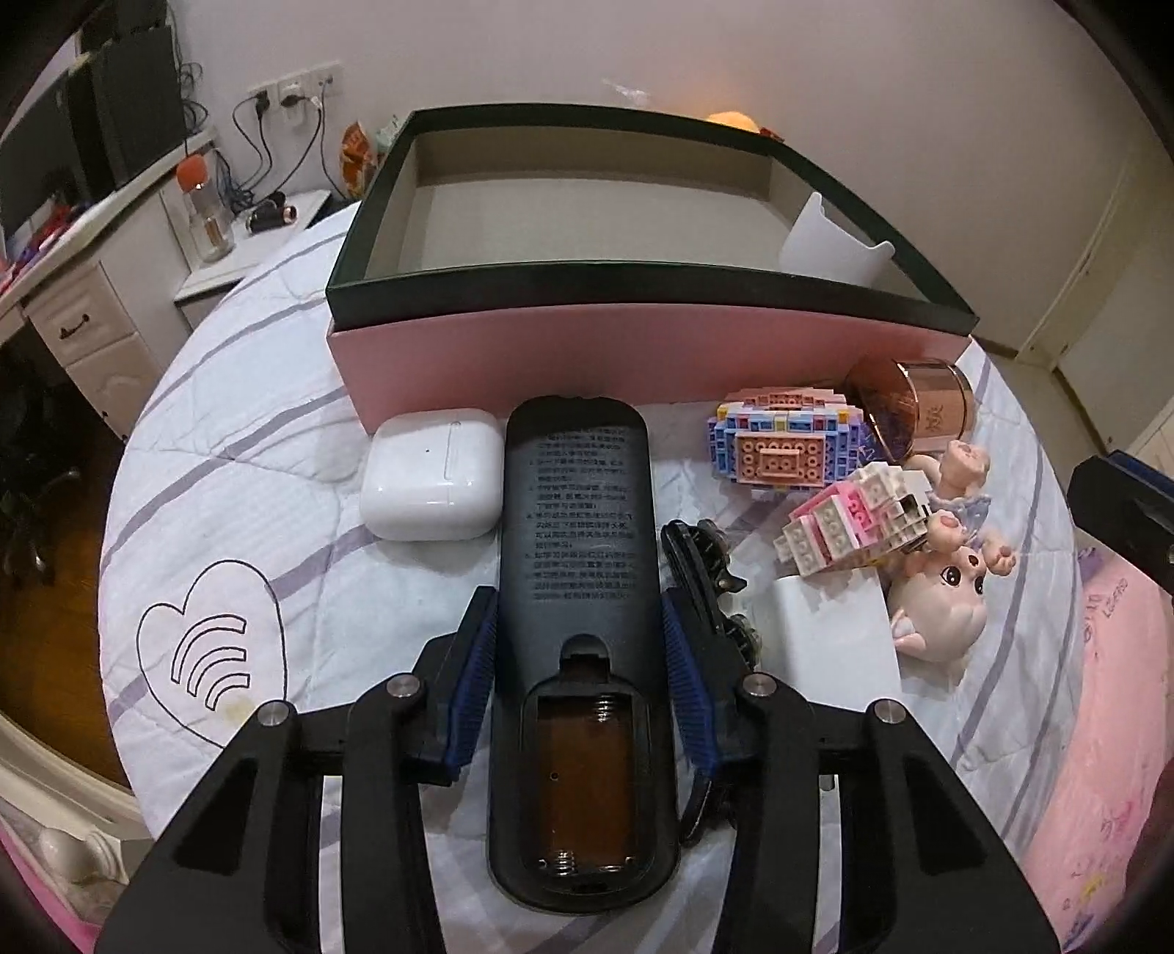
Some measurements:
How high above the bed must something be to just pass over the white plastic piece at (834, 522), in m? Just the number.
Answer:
0.036
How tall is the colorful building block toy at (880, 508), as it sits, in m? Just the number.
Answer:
0.039
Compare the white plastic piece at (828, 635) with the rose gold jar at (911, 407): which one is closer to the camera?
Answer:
white plastic piece
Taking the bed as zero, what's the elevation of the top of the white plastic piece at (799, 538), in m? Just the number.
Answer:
0.025
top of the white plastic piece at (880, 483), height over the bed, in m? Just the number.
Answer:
0.039
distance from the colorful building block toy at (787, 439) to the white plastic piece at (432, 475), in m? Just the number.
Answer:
0.102
